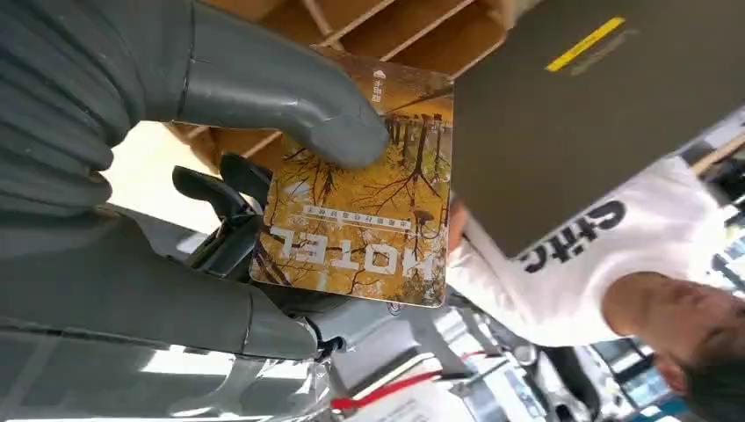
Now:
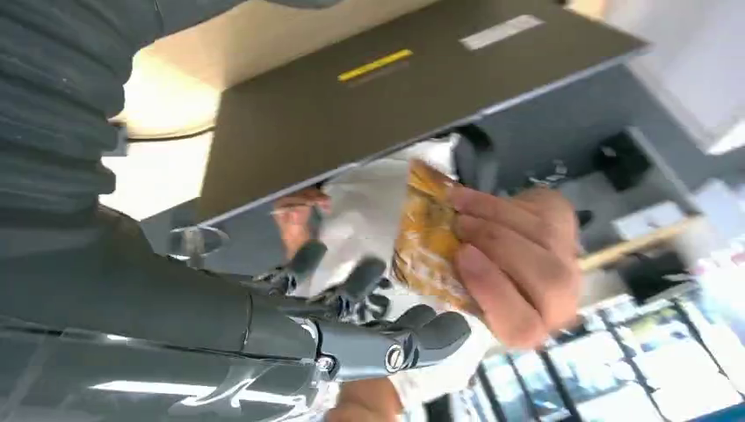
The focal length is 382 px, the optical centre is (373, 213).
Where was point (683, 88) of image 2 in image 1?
out of view
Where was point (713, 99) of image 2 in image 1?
out of view
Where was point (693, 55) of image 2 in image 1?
out of view
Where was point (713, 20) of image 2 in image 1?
out of view
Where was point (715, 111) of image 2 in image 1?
out of view
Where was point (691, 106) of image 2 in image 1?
out of view
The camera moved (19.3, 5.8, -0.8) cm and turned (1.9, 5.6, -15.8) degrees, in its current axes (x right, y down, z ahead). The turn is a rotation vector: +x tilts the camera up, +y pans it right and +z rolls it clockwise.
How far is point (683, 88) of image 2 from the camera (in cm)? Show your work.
In image 1: out of view, so can't triangulate
Estimated depth ≈ 46.7 cm
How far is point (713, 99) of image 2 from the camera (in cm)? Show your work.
In image 1: out of view, so can't triangulate
Estimated depth ≈ 43.4 cm
